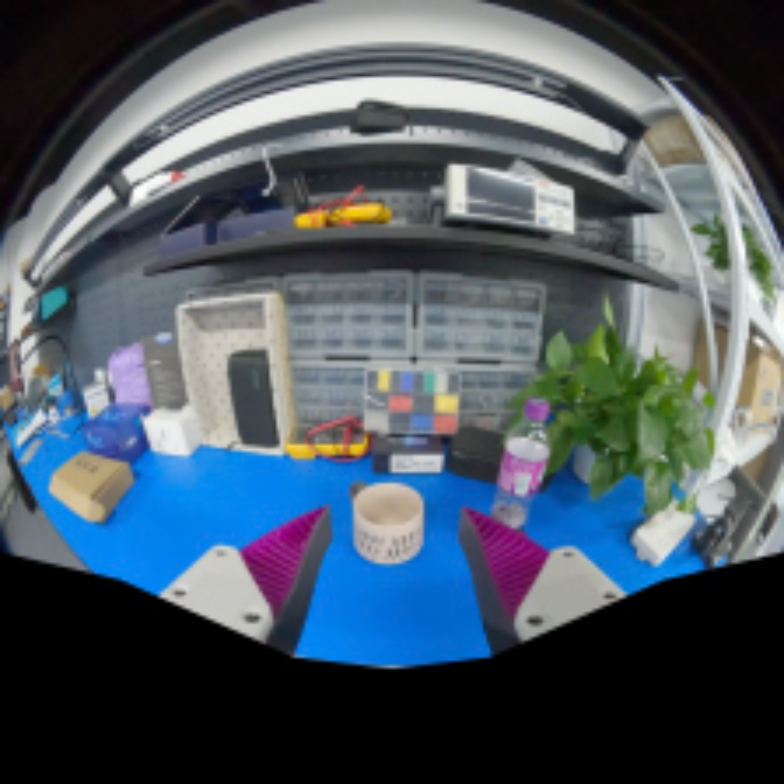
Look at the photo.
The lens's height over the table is 0.37m.
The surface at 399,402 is 0.12m above the table.
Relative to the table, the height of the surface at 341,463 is 0.00m.
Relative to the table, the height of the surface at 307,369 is 0.17m.
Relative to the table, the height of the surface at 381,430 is 0.06m.
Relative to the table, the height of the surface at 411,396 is 0.13m.
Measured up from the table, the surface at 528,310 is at 0.32m.
